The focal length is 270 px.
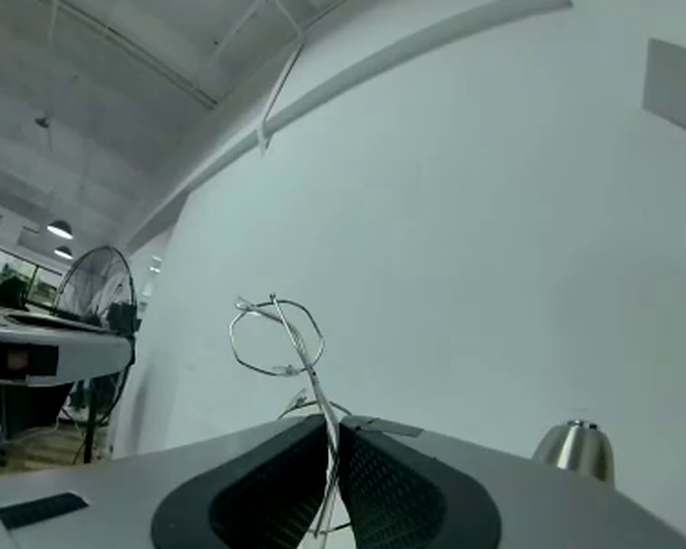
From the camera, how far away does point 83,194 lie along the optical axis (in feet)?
12.103

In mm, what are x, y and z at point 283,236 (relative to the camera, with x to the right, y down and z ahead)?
(-170, -111, 778)

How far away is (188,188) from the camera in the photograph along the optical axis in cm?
177.8

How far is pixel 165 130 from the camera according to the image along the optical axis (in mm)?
2910

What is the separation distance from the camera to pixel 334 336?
1.734ft

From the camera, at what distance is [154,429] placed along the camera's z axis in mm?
893

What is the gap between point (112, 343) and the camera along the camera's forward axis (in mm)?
152

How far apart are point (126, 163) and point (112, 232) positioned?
4.900 feet

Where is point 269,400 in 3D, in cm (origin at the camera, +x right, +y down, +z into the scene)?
(-16.4, 28.2, 57.2)

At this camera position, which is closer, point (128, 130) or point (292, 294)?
point (292, 294)

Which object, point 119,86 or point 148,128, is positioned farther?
point 148,128

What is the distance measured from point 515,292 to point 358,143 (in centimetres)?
58.4

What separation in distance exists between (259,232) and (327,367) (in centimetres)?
54.7

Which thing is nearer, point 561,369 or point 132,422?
point 561,369

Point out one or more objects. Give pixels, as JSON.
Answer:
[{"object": "glasses", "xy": [278, 340]}]

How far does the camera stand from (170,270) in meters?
1.410

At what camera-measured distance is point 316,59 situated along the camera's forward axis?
3.659ft

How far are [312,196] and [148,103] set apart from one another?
129.21 inches
